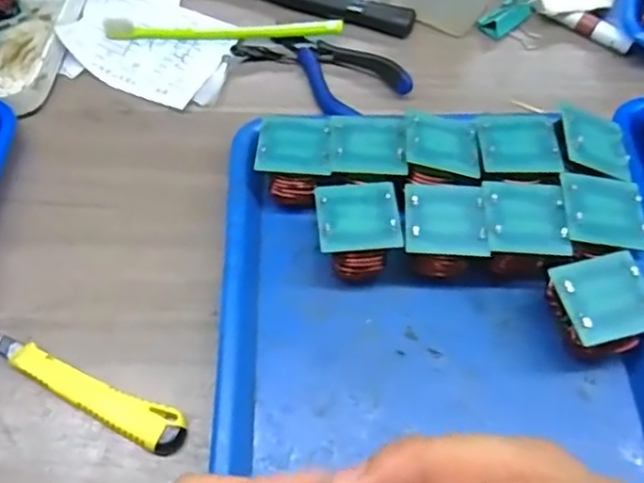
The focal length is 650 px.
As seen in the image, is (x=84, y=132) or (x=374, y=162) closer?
(x=374, y=162)

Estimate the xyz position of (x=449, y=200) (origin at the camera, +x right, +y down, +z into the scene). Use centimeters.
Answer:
(7.5, -2.5, 38.9)

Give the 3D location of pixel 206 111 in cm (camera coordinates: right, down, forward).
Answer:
(-8.6, -9.7, 48.2)

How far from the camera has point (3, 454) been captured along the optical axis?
356 mm

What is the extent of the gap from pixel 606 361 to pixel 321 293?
16.8cm

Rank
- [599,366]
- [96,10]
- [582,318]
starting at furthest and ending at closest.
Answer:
[96,10]
[599,366]
[582,318]

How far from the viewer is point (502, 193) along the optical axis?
0.391 meters

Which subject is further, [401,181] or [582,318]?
[401,181]

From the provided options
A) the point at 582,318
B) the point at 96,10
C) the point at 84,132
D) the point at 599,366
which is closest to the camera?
the point at 582,318

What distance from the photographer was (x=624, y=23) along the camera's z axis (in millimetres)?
511

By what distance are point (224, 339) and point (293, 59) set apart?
243mm

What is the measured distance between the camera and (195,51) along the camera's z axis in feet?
1.677

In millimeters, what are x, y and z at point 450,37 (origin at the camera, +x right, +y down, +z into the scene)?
(103, -164, 525)

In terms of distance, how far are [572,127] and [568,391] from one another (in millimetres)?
157

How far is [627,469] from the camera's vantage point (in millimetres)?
363

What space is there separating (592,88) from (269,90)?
0.245 meters

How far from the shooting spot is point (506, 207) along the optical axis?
1.265 ft

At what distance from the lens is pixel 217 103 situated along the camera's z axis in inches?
19.10

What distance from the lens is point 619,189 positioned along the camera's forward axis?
1.296ft

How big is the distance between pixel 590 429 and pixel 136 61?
0.407m

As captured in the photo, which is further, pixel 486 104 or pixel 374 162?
pixel 486 104

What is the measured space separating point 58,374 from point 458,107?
328mm

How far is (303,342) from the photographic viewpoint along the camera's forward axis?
1.303 ft
